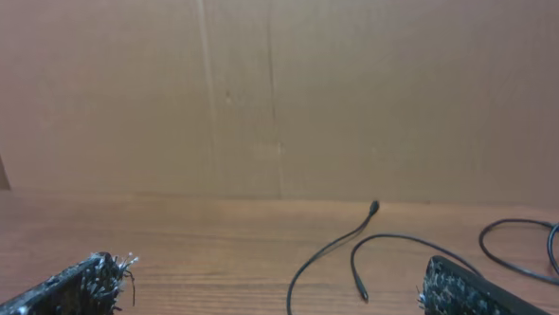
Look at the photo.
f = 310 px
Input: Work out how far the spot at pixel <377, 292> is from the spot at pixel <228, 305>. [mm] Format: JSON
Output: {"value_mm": 187}
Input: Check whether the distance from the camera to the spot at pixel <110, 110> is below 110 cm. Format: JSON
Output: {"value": true}
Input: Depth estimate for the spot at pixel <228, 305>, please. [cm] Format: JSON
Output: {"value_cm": 38.5}
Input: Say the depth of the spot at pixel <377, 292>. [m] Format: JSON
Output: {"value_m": 0.385}
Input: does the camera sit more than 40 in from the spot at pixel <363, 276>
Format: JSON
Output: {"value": false}
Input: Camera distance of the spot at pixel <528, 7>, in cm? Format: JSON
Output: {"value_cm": 48.0}
